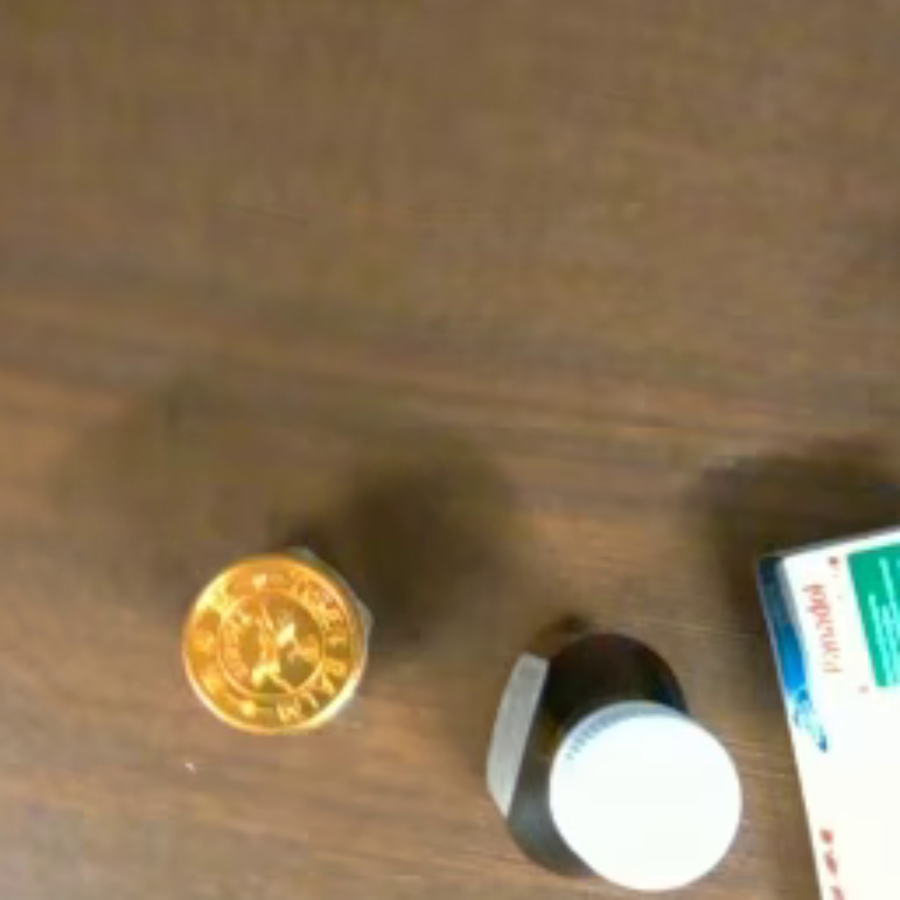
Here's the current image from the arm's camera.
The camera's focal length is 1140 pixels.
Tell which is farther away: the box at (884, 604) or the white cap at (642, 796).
Out of the box at (884, 604) and the white cap at (642, 796), the one further from the camera is the box.

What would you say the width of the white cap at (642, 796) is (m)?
The real-world width of the white cap at (642, 796) is close to 0.033 m.

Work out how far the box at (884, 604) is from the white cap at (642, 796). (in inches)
From the box at (884, 604) to the white cap at (642, 796) it is 4.6 in.

